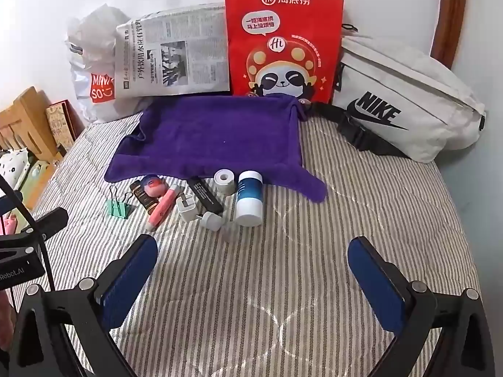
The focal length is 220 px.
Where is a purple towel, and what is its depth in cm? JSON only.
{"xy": [184, 137], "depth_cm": 44.0}
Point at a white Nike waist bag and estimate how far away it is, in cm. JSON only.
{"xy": [403, 95], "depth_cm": 33.1}
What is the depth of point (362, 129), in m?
0.386
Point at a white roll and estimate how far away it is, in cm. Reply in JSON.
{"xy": [225, 177], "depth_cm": 33.8}
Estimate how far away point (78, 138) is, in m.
0.483
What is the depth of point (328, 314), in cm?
21.7
